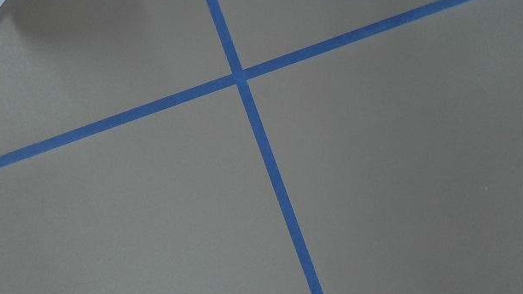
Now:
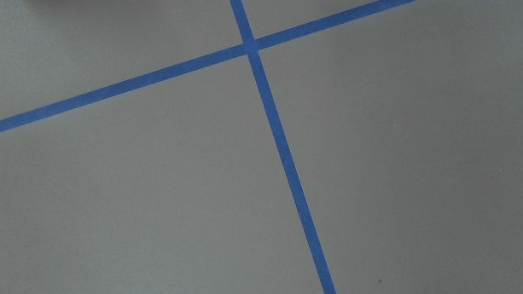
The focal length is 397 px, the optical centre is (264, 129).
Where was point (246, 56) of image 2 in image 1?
[235, 86]
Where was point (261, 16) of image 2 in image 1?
[249, 47]
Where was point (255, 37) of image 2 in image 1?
[243, 67]
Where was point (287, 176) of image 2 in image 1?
[279, 201]
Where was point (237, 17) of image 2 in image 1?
[226, 49]
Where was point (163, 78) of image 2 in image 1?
[156, 110]
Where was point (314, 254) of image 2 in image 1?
[308, 276]
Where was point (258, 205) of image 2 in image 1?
[251, 230]
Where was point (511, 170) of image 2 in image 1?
[497, 188]
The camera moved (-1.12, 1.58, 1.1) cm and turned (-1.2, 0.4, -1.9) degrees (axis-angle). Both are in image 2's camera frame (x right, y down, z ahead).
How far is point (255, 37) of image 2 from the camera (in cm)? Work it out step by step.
In image 1: (243, 67)
Lens distortion: small
Corrected for the turn = (243, 67) rotated by (1.2, -0.4, 1.9) degrees = (242, 58)
Shift in y = 58 - 37 = 21 px
Pixels from centre = 58 - 129 = -71 px
Depth = (focal length × move down - pixels from centre × move ahead) / shift = (397 × 1.58 - (-71) × 1.1) / 21 = (627.26 - (-78.1)) / 21 = 705.36 / 21 = 33.6 cm
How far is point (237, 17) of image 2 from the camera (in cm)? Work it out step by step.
In image 1: (226, 49)
Lens distortion: small
Corrected for the turn = (226, 49) rotated by (1.2, -0.4, 1.9) degrees = (226, 39)
Shift in y = 39 - 17 = 22 px
Pixels from centre = 39 - 129 = -90 px
Depth = (focal length × move down - pixels from centre × move ahead) / shift = (397 × 1.58 - (-90) × 1.1) / 22 = (627.26 - (-99)) / 22 = 726.26 / 22 = 33.0 cm
